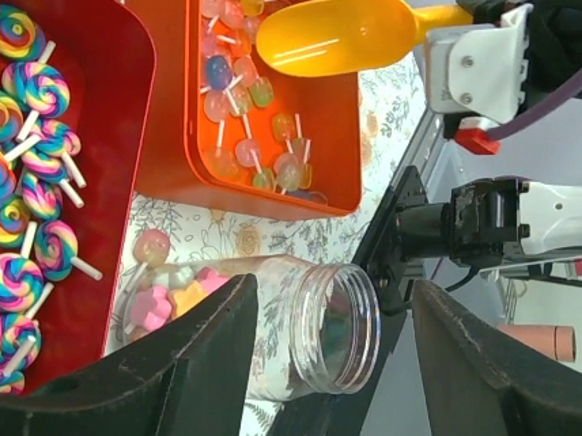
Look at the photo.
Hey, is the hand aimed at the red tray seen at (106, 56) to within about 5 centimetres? no
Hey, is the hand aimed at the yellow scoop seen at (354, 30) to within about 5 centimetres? no
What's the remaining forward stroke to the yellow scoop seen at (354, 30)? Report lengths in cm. about 29.3 centimetres
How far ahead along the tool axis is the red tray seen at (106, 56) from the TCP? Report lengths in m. about 0.150 metres
